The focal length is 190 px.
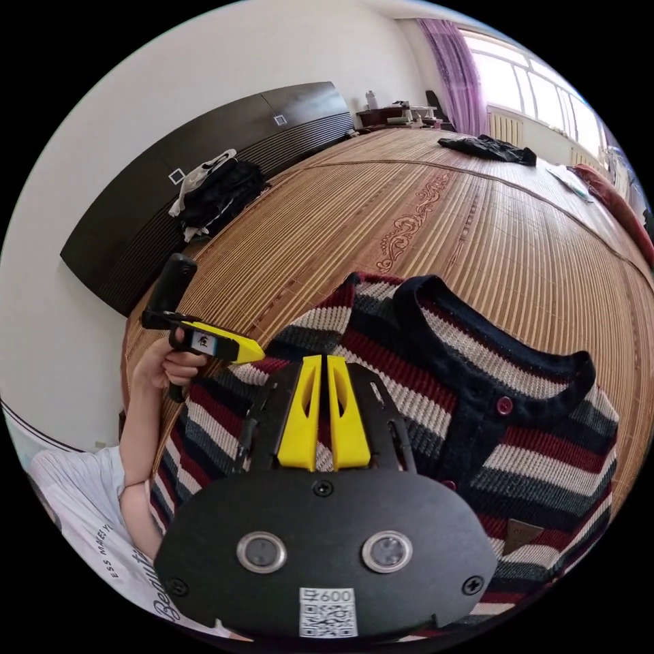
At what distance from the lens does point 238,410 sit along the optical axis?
191mm

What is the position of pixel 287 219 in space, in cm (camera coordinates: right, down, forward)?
(-8.7, -25.8, 38.0)

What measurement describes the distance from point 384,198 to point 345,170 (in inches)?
10.83

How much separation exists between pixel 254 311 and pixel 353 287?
149 millimetres

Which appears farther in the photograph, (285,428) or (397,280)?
(397,280)

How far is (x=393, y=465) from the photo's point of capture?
54mm

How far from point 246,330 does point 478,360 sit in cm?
27.7

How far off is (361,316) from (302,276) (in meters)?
0.120

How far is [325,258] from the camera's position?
0.273m

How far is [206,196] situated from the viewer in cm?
42.1

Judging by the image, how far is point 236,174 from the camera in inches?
17.39

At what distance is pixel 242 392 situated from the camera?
0.200 meters

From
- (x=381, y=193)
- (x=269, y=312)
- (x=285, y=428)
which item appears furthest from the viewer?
(x=381, y=193)

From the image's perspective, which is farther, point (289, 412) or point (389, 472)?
point (289, 412)

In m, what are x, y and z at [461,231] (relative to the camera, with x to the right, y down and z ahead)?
(0.198, -0.153, 0.218)

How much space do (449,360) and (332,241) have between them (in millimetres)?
243

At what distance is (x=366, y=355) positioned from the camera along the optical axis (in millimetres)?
180

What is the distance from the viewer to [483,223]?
0.691 ft

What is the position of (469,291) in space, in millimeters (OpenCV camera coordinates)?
(160, -50, 179)

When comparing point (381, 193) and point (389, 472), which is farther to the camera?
point (381, 193)

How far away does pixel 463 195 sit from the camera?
0.252 m

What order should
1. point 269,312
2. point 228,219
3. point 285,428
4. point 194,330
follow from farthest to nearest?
point 228,219 → point 269,312 → point 194,330 → point 285,428

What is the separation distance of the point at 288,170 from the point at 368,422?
3.340 ft
